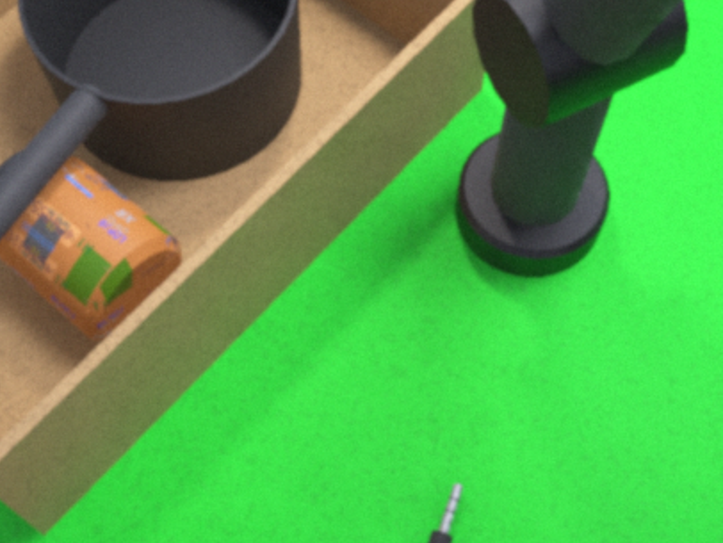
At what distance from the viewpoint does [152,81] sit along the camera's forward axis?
0.759 meters

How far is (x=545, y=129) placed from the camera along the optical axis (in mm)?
584

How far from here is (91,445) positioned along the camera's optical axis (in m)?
0.609

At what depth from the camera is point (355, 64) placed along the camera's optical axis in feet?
2.522

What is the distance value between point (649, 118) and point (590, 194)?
10.0 centimetres

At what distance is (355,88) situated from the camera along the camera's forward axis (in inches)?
29.95

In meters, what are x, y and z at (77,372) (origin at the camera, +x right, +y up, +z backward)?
(-0.140, -0.050, -0.550)

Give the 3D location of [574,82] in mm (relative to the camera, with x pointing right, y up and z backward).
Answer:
(98, 87, -520)

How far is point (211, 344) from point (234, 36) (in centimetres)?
23.7

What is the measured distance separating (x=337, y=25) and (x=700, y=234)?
11.16 inches

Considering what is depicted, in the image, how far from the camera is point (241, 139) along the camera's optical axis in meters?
0.709

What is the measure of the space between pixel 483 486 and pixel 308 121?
268 mm

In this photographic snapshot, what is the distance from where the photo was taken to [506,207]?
674 mm

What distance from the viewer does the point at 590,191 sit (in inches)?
27.12

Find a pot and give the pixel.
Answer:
(141,31)

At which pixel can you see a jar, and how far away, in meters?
(88, 248), 0.625 meters

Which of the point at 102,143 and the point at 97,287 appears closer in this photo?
the point at 97,287
